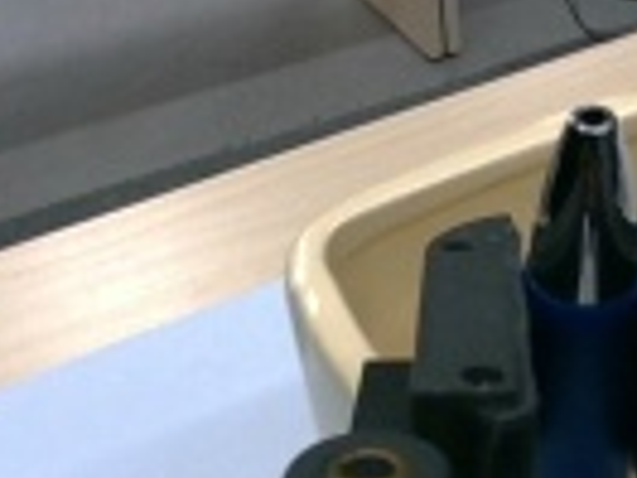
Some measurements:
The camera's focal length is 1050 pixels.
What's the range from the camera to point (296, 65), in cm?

194.2 cm

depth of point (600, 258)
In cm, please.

9.5 cm

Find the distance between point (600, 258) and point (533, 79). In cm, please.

36.9 cm

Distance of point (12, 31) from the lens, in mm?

2233 mm

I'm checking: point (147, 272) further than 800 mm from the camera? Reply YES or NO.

NO

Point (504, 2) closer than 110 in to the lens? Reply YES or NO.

YES

